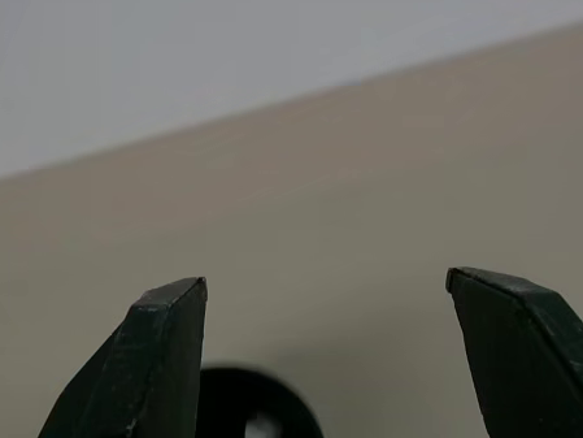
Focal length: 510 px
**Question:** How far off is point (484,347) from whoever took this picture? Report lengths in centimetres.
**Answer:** 8.9 centimeters

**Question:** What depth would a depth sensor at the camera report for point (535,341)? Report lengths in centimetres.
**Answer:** 7.1 centimeters

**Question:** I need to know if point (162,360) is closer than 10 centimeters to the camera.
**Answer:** yes

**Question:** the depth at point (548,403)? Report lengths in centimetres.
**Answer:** 6.8 centimeters

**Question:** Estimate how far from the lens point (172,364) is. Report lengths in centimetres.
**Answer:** 7.1 centimeters

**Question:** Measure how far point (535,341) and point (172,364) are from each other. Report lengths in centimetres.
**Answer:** 5.1 centimeters

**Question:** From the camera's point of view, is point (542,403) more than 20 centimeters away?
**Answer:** no

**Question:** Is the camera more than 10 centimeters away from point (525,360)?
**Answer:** no

